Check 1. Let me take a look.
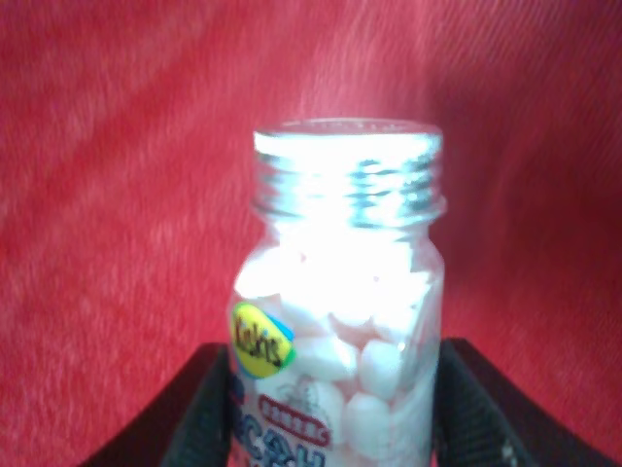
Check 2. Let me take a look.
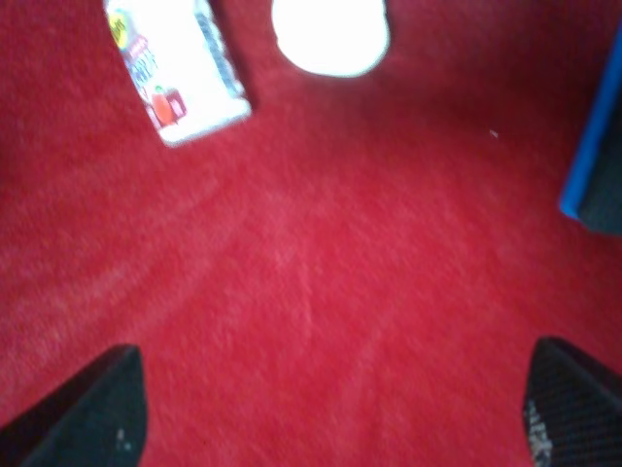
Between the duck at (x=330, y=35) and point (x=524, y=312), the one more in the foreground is the duck at (x=330, y=35).
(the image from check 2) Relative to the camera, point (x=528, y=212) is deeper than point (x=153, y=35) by 63 mm.
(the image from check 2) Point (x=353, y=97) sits 272 mm from the camera.
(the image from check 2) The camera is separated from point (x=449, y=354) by 303 mm.
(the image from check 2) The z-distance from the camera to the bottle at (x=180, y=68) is 232 mm.
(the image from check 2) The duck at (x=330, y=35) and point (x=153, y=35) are 69 mm apart.
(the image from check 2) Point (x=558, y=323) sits 306 mm from the camera.
